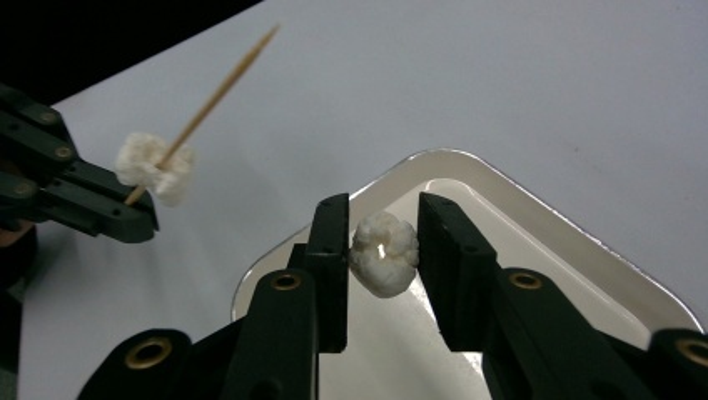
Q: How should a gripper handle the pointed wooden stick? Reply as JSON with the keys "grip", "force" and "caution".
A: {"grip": "pinch the shaft away from the exposed tip", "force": "light but steady", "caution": "keep the sharp tip pointed away from people and avoid bending the stick"}
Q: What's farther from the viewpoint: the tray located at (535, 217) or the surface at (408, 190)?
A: The surface at (408, 190).
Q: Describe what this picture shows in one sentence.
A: A dark gripper holds a white, popcorn-like piece above a pale tray on a light table, while another dark gripper at the left holds a wooden stick with a similar white piece on it.
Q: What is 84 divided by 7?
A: 12
